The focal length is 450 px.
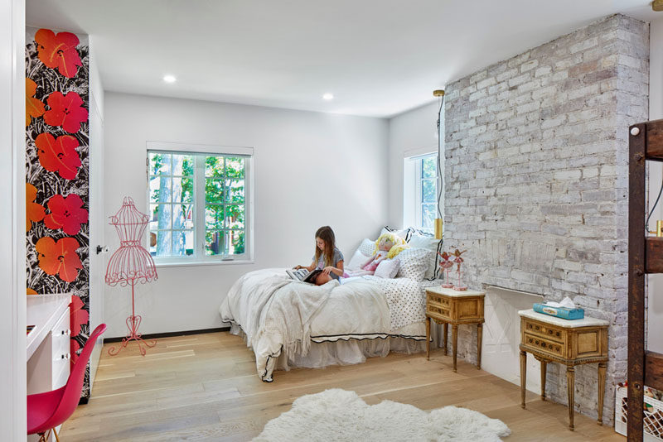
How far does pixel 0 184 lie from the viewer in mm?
916

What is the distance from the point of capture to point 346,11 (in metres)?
2.79

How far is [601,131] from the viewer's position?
2852 mm

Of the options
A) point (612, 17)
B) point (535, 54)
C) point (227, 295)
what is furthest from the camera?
point (227, 295)

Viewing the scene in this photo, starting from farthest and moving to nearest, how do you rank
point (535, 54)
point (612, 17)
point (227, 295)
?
point (227, 295) → point (535, 54) → point (612, 17)

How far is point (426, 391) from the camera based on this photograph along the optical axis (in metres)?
3.30

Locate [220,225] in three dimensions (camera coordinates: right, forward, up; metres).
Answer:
(-1.29, 5.20, -0.05)

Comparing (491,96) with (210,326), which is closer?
(491,96)

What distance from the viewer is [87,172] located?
3.12 metres

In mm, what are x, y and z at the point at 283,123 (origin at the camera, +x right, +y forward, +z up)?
(-571, 5375, 1167)

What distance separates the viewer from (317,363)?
385cm

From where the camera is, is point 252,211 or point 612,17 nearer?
point 612,17

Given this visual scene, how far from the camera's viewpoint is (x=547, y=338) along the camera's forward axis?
112 inches

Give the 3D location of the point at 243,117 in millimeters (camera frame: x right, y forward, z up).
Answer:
(-1019, 5176, 1201)

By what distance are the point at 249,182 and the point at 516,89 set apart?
305cm

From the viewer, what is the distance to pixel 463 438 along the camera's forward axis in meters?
2.58

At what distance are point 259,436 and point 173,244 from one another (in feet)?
9.60

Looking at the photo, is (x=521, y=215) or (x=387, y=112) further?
(x=387, y=112)

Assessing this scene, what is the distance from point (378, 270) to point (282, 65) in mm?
2209

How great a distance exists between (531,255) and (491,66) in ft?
5.31

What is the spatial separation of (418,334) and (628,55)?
8.91ft

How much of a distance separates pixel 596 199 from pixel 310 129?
343 cm

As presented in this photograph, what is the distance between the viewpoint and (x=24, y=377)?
3.71 ft
